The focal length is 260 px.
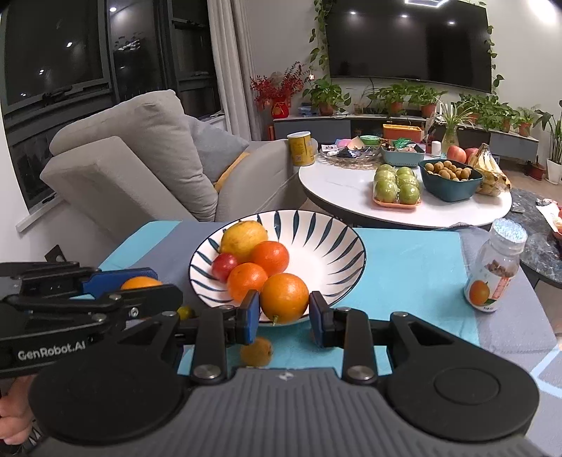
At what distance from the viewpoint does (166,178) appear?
0.551 m

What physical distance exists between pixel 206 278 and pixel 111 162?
1.133 feet

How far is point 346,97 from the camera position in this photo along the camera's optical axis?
2.098 m

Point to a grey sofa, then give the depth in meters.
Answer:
(140, 158), 0.495 meters

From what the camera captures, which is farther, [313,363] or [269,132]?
[269,132]

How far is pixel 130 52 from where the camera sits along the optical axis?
1130 millimetres

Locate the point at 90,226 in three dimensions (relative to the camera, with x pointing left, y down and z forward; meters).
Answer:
(0.875, -0.031, 0.946)

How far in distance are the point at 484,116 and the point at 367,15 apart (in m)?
1.433

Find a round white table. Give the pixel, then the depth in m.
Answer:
(351, 196), 0.697 m

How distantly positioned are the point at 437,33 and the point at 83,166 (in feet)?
9.037

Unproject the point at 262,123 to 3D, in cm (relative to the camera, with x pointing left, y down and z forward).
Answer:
(20.1, -106.8, 238.0)

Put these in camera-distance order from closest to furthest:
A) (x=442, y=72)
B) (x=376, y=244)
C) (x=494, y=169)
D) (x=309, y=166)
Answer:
(x=376, y=244)
(x=494, y=169)
(x=309, y=166)
(x=442, y=72)

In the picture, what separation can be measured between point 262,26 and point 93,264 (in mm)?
2425

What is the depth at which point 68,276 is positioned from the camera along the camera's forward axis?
0.139 meters

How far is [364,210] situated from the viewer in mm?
625

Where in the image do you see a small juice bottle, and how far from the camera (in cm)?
(495,270), 17.6 cm

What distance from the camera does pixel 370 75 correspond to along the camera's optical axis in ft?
6.489

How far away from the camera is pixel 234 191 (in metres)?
0.721

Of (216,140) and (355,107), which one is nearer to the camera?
(216,140)

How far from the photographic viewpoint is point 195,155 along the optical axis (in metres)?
0.588
